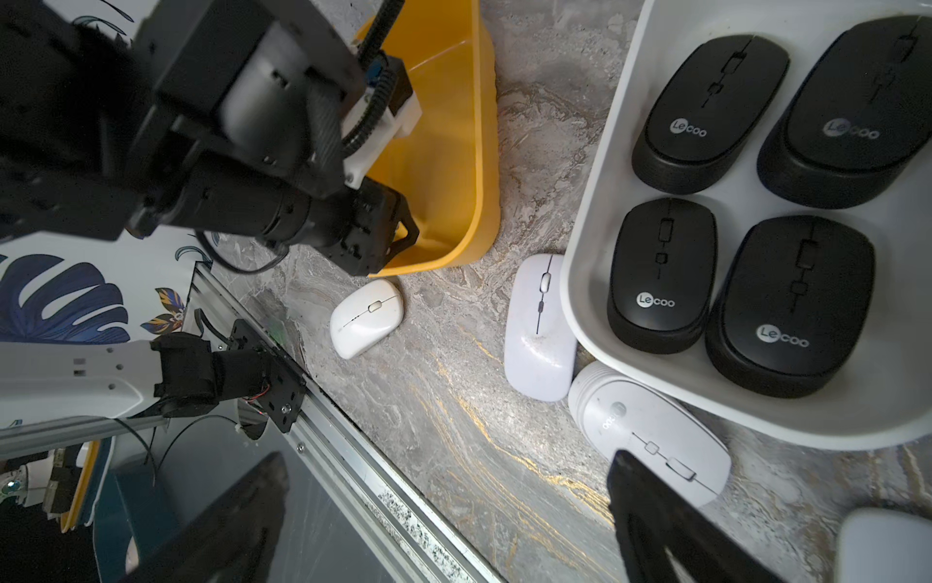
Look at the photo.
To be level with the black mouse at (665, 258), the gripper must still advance 5.2 in.
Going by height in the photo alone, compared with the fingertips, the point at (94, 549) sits lower.
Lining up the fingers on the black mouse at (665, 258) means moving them 5.3 in to the right and 0.3 in up.
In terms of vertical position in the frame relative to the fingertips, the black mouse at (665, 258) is further up.
